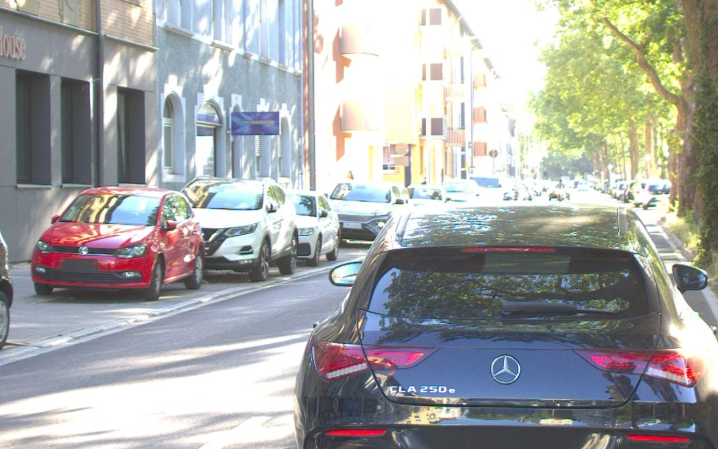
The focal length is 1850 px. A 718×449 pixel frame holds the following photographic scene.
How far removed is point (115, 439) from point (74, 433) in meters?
0.50

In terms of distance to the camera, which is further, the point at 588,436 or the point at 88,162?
the point at 88,162

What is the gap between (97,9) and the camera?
1392 inches

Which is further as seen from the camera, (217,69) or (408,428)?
(217,69)

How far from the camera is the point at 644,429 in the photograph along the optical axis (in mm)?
6586

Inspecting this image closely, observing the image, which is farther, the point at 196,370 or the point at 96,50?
the point at 96,50

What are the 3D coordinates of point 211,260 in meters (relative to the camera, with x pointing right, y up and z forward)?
(-2.11, -0.51, 26.42)

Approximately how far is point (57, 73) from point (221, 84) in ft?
41.9

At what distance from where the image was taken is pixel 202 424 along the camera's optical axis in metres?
11.6

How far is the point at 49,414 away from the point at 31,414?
0.12 metres

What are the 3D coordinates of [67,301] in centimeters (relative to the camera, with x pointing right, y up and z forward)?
(-371, -98, 2345)

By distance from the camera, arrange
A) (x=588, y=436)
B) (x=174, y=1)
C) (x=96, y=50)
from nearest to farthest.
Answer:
(x=588, y=436) < (x=96, y=50) < (x=174, y=1)

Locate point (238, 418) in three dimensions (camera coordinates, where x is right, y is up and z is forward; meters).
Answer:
(-0.77, -1.24, 11.90)

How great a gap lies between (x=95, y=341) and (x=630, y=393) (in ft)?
40.3

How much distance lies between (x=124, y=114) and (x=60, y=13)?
372cm

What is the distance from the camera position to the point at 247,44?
48.4 m

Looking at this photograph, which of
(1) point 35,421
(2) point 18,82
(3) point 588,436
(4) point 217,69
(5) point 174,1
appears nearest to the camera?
(3) point 588,436

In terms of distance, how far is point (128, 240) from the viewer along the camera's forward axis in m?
23.7

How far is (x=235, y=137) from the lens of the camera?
47.6 metres

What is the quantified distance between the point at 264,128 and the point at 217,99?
3180 mm

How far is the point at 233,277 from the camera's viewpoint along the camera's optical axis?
96.0ft

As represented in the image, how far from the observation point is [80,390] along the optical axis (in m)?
13.9

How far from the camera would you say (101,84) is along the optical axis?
35.7m
